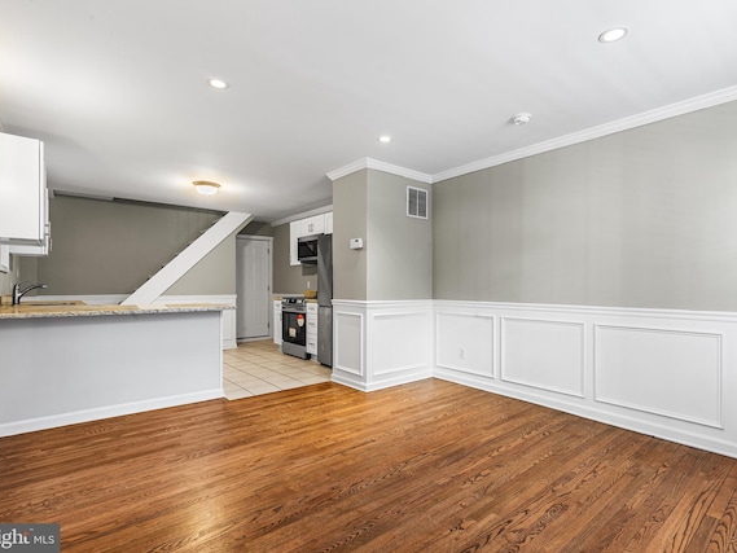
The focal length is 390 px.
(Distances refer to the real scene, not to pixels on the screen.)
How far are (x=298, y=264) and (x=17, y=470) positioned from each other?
17.3ft

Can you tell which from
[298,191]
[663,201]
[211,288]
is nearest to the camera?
[663,201]

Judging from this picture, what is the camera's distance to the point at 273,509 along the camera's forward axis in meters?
2.10

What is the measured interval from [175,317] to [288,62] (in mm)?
2613

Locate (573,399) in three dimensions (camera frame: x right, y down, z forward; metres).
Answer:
(1.90, 1.14, 3.57)

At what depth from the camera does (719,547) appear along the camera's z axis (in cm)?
176

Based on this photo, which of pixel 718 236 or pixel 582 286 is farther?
pixel 582 286

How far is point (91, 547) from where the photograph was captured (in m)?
1.81

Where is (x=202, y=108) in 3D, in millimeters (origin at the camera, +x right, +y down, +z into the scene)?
(-1311, -1339, 3194)

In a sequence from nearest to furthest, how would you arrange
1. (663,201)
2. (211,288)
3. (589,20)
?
(589,20)
(663,201)
(211,288)

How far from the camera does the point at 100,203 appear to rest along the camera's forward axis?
6776 millimetres

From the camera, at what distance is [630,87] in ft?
8.97

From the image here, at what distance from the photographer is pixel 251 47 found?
2360 mm

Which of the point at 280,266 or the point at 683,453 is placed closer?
the point at 683,453

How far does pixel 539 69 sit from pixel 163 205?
6753 millimetres

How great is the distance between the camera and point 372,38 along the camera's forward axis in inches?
88.7

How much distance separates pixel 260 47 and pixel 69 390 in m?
3.15

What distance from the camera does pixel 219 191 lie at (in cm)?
600

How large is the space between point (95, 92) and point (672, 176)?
4428 mm

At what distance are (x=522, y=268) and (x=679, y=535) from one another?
2539mm

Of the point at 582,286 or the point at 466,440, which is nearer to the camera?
the point at 466,440

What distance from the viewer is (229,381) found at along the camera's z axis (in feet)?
15.8

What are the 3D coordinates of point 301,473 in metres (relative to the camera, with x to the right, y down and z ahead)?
(-0.42, 1.24, 2.50)
